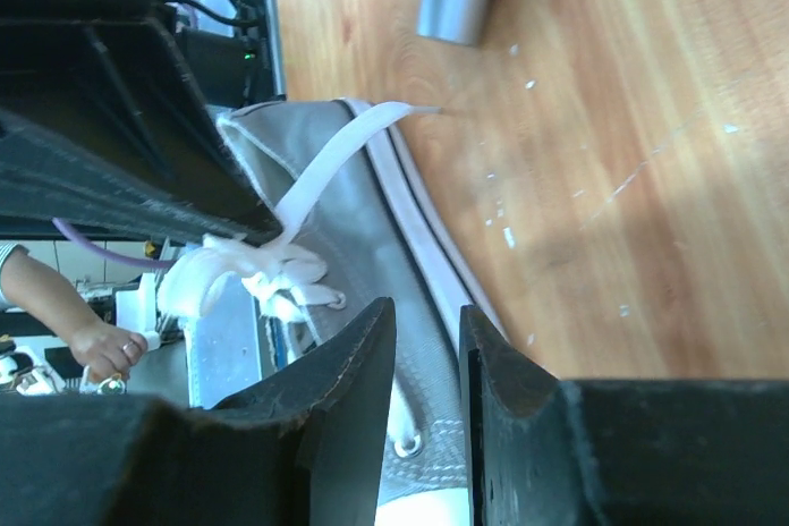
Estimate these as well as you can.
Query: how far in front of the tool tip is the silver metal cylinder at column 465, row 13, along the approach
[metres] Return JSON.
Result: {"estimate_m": 0.102}
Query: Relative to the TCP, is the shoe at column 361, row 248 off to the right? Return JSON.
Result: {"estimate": false}
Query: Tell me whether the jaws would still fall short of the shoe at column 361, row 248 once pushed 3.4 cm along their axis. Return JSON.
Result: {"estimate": true}
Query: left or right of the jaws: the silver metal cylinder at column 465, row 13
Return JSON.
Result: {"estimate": "right"}
